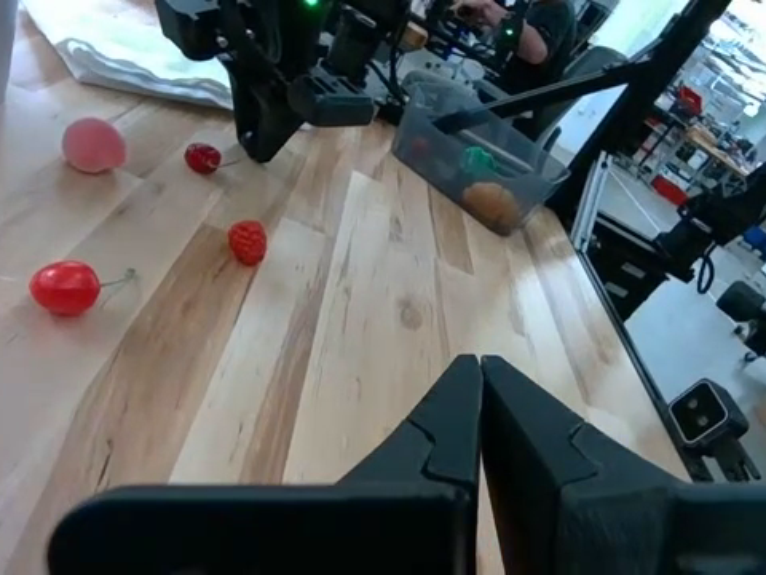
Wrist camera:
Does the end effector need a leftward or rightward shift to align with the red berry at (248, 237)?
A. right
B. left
B
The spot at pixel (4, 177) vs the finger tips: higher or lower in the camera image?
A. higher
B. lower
A
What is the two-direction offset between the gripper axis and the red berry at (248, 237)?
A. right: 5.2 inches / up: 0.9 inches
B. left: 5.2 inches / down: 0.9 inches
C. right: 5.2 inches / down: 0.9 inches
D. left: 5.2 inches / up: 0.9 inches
B
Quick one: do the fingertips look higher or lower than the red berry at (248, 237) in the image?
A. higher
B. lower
B
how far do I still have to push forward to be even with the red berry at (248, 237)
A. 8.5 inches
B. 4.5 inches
A
